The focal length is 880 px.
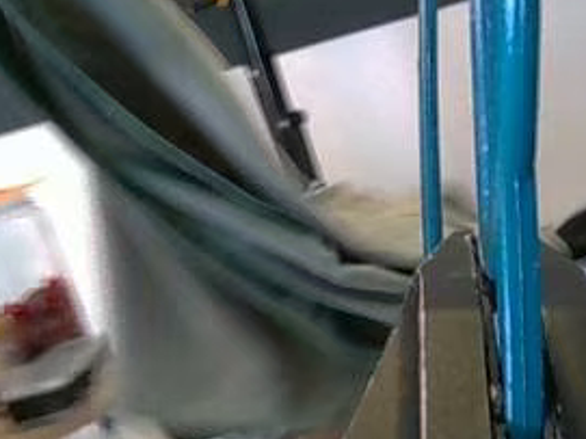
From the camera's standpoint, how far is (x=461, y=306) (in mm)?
82

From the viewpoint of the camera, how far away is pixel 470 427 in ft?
0.233

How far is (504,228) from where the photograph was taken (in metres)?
0.075

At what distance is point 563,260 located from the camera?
88 millimetres

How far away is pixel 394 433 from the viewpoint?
0.073 metres

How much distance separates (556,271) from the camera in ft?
0.284

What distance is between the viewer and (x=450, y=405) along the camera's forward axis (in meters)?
0.073

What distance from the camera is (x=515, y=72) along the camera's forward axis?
6.9cm

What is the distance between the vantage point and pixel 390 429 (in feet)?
0.243
